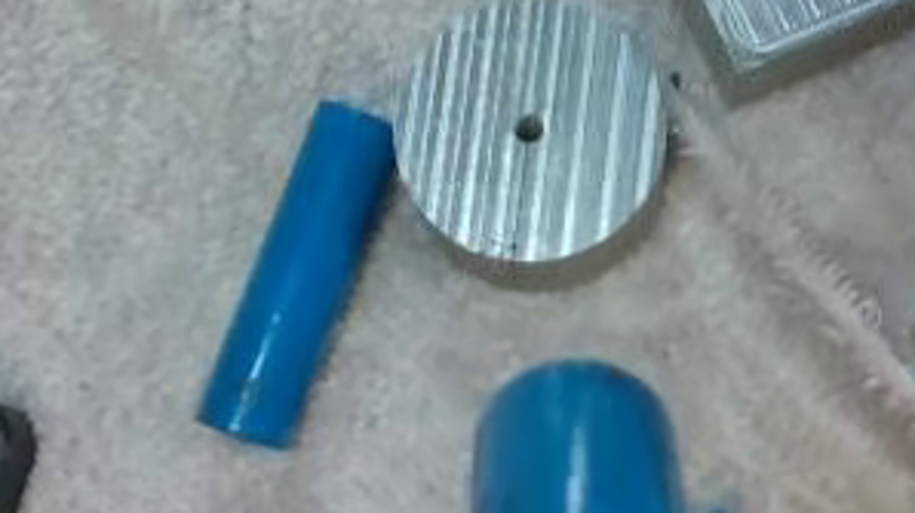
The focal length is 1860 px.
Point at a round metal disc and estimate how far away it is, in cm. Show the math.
Position in the image: (532, 133)
Edge pixels: (449, 240), (615, 31)
Apparent size = √((615 − 449)² + (240 − 31)²) = 267 px
Real size ≈ 4.8 cm
Depth = focal length × real size ÷ apparent size = 1860 × 4.8 ÷ 267 = 33.4 cm
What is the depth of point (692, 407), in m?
0.348
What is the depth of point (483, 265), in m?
0.340
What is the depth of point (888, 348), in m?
0.346
